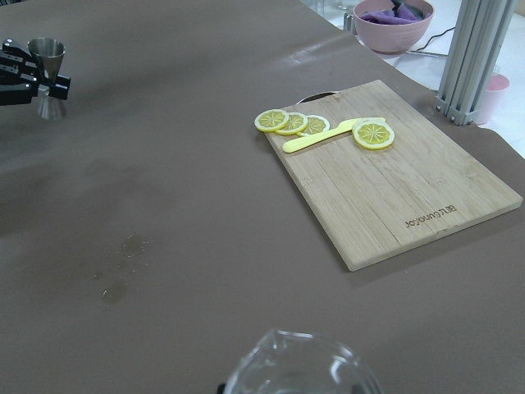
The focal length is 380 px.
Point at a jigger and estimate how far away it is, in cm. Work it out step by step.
Pixel: (47, 51)
Endpoints: (36, 64), (64, 52)
Apparent span = sqrt((64 - 36)^2 + (64 - 52)^2) = 30 px
Actual span ≈ 4.2 cm
Depth = focal length * actual span / apparent span = 380 * 4.2 / 30 = 53.2 cm
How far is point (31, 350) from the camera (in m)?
0.408
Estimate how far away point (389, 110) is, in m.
0.617
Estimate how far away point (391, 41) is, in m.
0.926
